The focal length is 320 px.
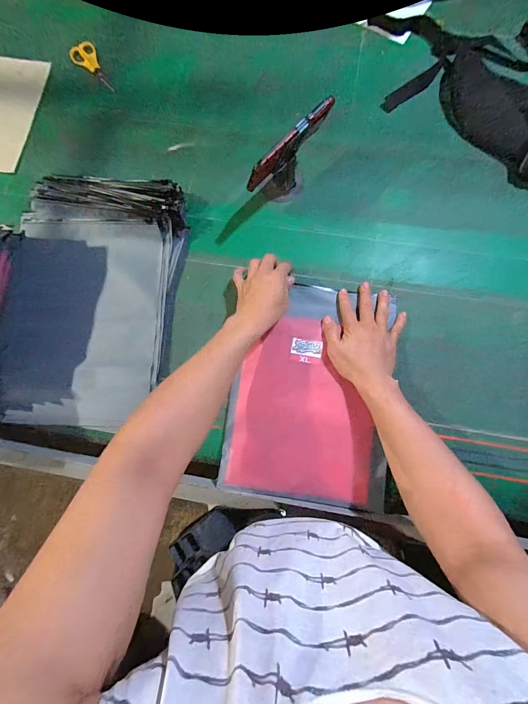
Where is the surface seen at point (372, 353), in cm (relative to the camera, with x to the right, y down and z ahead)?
(16.2, 0.2, 47.9)

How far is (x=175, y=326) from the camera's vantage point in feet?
1.80

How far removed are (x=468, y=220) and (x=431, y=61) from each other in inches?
12.76

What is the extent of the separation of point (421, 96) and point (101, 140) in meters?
0.61

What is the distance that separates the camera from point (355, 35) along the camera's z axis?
631 millimetres

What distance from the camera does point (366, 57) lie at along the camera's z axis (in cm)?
62.3

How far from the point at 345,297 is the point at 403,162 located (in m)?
0.28

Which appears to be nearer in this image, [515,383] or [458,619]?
[458,619]

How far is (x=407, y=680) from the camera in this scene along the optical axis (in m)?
0.21

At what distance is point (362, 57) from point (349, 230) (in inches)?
14.20

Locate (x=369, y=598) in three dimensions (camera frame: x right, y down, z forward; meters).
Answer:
(0.093, 0.216, 0.281)

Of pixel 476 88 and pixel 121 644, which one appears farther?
pixel 476 88

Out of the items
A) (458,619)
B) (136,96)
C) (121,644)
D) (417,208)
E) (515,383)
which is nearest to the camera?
(121,644)

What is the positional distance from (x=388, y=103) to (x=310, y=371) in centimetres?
52.0

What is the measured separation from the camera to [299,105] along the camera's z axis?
2.059ft

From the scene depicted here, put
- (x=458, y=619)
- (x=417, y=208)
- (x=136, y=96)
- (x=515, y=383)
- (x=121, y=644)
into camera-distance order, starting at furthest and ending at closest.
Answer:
(x=136, y=96) > (x=417, y=208) > (x=515, y=383) > (x=458, y=619) > (x=121, y=644)

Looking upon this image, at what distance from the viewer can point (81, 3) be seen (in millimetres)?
640

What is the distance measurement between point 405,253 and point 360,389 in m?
0.26

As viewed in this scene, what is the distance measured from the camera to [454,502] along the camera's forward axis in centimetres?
35.0

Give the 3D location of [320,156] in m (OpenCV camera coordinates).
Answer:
(0.105, -0.362, 0.594)

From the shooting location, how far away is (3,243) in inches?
21.39

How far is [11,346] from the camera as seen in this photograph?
0.57 m

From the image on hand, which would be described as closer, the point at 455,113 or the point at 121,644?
the point at 121,644
